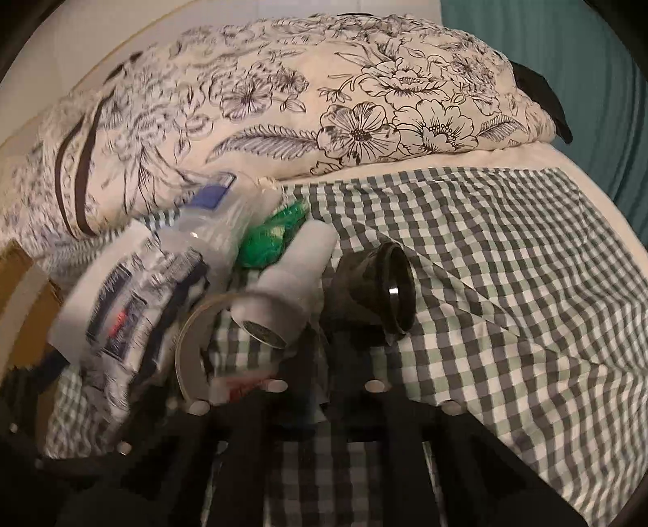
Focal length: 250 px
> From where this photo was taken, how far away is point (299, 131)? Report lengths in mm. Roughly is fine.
259 millimetres.
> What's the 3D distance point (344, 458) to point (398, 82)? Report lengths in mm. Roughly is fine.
382 millimetres.
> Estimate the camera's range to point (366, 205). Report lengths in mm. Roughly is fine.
237 millimetres.
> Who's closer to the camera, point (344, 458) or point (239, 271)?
Point (344, 458).
